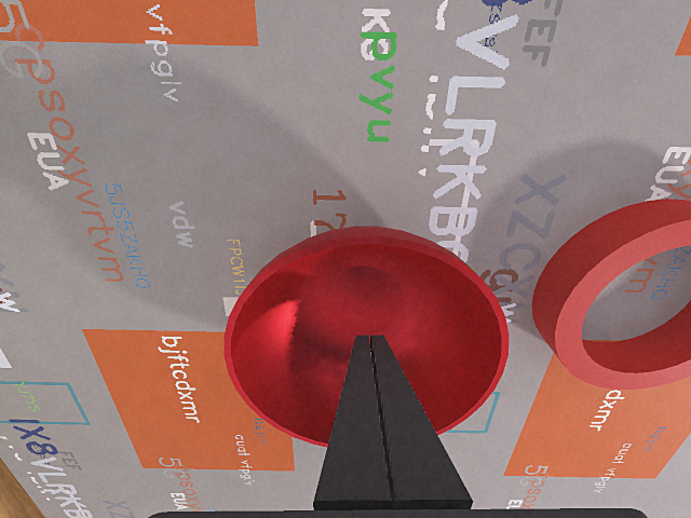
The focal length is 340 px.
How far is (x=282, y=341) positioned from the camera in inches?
7.08

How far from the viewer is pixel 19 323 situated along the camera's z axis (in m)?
0.198

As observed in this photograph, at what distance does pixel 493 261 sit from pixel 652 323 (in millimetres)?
107

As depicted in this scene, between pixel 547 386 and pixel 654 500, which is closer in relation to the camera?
pixel 547 386

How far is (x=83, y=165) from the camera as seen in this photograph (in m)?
0.155

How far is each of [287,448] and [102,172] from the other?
21.7cm

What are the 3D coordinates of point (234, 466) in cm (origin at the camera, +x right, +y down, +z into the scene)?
(-8.6, 16.2, 26.3)

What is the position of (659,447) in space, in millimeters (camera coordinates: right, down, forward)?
(230, 138, 247)

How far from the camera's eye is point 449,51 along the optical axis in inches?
5.22

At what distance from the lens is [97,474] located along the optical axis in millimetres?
269

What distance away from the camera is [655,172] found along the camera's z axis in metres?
0.154

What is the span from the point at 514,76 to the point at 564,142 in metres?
0.038

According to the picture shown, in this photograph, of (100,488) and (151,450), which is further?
(100,488)

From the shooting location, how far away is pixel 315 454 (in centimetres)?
25.5

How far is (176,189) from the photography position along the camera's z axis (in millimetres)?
160

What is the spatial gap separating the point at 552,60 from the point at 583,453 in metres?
0.270
